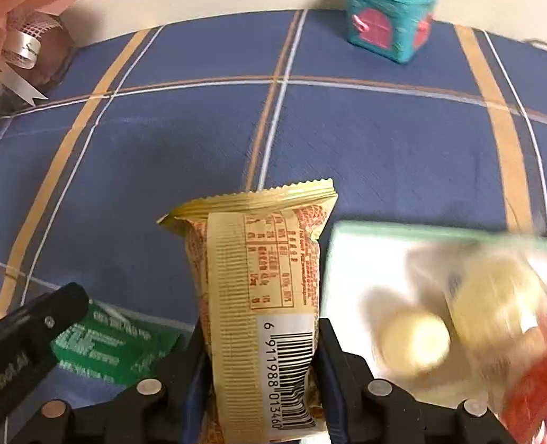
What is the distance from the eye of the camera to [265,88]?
0.929 ft

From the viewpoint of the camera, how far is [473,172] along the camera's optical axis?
0.217m

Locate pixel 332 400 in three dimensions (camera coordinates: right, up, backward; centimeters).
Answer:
(1.6, -4.7, -7.6)

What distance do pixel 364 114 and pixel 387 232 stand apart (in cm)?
12.0

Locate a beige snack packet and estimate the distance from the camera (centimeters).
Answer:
[254,248], 9.2 centimeters

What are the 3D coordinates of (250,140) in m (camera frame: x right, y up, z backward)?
(-0.018, 0.066, -0.257)

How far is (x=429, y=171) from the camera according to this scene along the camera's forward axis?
0.222 meters

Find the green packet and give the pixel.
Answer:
[117, 344]

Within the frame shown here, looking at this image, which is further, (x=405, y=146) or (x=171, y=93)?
(x=171, y=93)

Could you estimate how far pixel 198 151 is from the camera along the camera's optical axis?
0.261m

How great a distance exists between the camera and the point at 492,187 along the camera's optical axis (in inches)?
8.24

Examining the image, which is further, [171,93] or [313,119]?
[171,93]

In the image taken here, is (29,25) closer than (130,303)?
No

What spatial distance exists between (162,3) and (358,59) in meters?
0.282

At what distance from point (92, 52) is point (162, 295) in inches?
16.65

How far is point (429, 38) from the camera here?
29.8 cm

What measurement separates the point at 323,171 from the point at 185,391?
0.190 m

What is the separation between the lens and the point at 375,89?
0.266 meters

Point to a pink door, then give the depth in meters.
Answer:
(375, 29), 0.265 meters

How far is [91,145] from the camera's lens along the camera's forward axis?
29.3 cm
